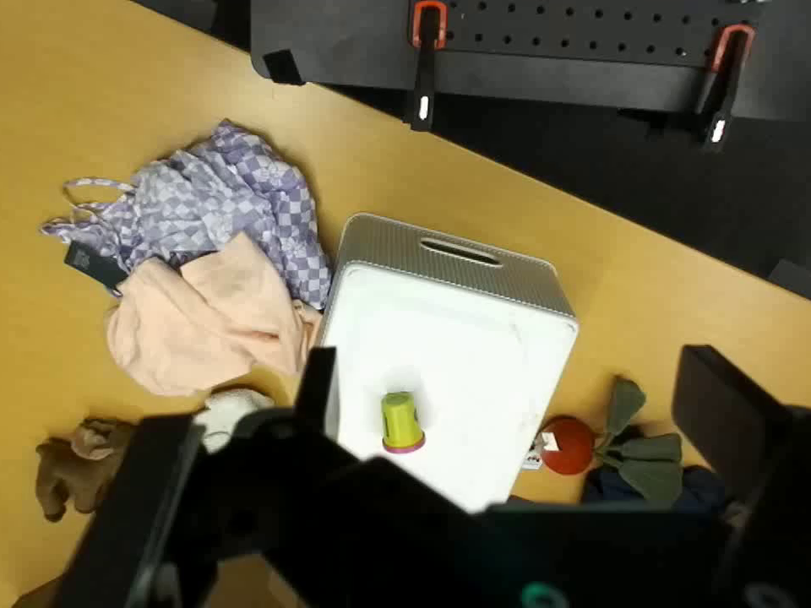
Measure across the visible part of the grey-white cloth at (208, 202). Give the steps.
Real size ≈ 30.2 cm
Opposite edges: (82, 178), (316, 223)
Size in the image = √((316 - 82)² + (223 - 178)²) = 238 px
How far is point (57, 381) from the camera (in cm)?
88.7
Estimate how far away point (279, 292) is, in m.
0.735
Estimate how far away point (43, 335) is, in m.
0.859
